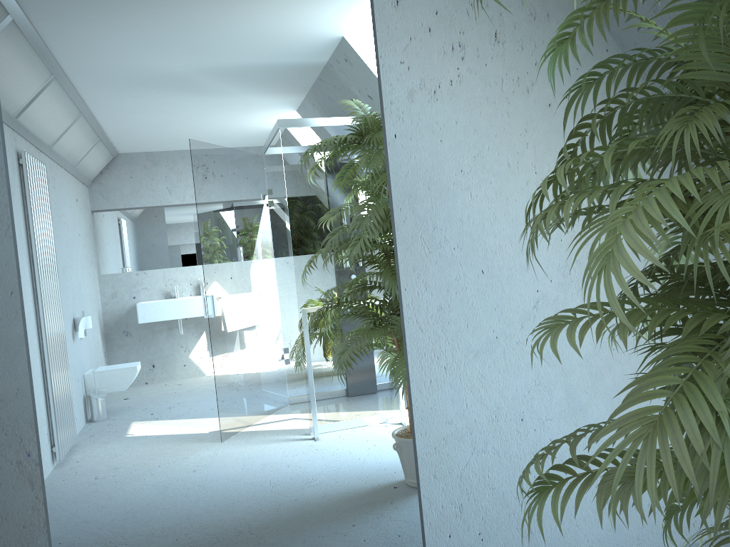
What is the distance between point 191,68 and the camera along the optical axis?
187 cm

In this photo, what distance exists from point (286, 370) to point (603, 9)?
1288 millimetres

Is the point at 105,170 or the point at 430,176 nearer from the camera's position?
the point at 105,170

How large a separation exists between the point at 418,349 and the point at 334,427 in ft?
1.19

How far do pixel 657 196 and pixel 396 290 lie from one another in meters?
1.21

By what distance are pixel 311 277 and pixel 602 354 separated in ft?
3.49

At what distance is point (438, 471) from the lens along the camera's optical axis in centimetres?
206

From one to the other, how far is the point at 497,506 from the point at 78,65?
1886 millimetres

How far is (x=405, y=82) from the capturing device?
2.02 m

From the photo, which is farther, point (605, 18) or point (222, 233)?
point (222, 233)

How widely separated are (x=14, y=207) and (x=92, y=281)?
0.29 m

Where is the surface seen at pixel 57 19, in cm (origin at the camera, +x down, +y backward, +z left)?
(-71, -178, 86)

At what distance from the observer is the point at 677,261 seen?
1.28 m

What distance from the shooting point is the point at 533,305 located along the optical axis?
215 centimetres

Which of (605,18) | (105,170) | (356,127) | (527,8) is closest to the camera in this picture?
(605,18)

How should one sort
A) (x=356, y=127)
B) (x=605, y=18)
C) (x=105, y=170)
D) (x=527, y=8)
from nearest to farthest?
(x=605, y=18), (x=105, y=170), (x=356, y=127), (x=527, y=8)

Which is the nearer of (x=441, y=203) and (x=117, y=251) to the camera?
(x=117, y=251)

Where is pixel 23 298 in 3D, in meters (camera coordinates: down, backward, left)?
(0.07, -1.76, 0.95)

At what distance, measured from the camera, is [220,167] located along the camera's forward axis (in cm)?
189

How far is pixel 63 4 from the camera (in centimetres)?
178

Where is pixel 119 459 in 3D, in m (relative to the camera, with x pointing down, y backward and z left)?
(0.54, -1.82, 0.71)

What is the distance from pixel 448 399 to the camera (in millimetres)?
2067

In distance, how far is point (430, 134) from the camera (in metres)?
2.05
